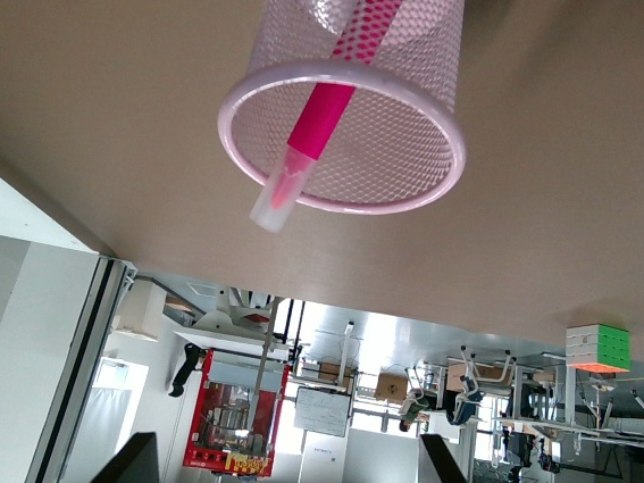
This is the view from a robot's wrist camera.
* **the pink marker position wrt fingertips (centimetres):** right 2.3, up 13.3 and back 3.0
